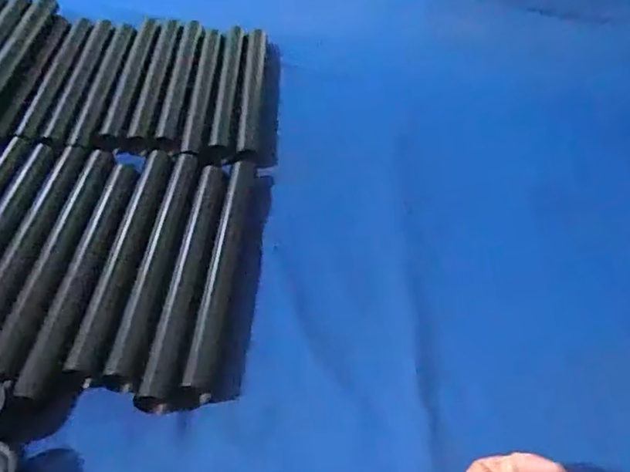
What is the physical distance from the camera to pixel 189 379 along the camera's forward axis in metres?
0.382

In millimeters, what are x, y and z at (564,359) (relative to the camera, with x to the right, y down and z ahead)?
(189, 94, 444)

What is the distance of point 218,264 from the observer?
17.77 inches

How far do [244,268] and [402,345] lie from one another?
135mm

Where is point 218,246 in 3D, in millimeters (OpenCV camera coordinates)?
(-77, 8, 464)

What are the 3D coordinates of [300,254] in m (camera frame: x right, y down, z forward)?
(-0.012, 0.015, 0.479)

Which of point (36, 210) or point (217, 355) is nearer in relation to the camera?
point (217, 355)

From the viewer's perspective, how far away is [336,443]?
367 millimetres

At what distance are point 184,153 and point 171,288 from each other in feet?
0.515

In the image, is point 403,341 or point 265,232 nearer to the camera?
point 403,341

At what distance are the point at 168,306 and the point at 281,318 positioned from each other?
8.1cm

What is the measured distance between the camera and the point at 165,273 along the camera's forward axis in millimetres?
440

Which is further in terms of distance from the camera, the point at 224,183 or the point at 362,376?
the point at 224,183

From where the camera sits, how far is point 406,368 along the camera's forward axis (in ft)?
1.344

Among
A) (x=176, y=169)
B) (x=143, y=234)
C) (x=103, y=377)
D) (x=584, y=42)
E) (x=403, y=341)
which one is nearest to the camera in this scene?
(x=103, y=377)

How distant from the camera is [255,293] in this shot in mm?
444

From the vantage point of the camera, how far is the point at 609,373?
17.24 inches

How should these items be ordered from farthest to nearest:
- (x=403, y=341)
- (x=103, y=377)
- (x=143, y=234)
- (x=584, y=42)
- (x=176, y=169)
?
1. (x=584, y=42)
2. (x=176, y=169)
3. (x=143, y=234)
4. (x=403, y=341)
5. (x=103, y=377)

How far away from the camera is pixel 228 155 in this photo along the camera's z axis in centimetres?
53.7

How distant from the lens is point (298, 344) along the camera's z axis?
16.41 inches

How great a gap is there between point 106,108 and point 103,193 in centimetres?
12.6

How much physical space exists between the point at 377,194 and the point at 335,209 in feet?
0.150

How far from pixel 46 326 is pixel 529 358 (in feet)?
1.143
